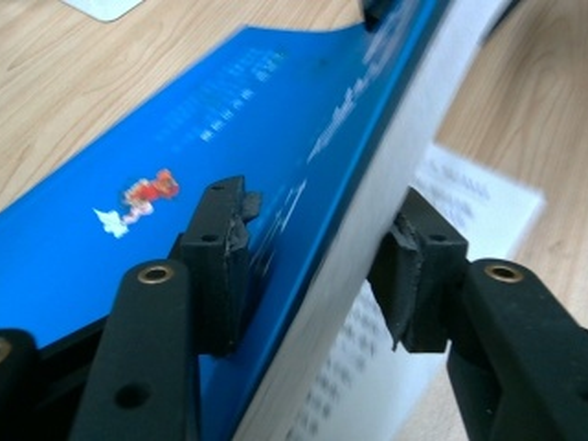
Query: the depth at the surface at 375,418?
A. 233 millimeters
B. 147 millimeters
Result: B
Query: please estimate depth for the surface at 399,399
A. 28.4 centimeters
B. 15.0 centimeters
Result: B
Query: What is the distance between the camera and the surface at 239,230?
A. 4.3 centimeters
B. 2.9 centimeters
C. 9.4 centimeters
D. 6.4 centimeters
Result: C
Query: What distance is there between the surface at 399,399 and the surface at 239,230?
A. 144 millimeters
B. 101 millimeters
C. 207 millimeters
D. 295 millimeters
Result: B
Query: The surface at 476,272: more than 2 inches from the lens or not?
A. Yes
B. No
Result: A
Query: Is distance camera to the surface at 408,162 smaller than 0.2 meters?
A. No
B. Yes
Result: B
